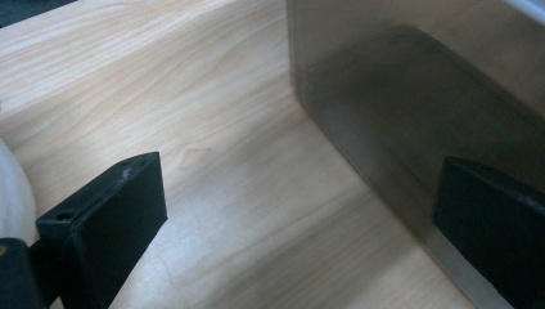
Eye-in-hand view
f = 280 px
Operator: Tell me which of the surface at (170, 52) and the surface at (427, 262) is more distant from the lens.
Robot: The surface at (170, 52)
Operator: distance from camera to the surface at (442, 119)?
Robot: Around 8.6cm
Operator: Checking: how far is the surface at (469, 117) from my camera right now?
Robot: Around 7.8cm
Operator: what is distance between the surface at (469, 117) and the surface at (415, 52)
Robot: Around 2.4cm
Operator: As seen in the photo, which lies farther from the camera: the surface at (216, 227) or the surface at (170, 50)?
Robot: The surface at (170, 50)
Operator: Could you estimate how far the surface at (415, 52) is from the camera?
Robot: Around 8.2cm
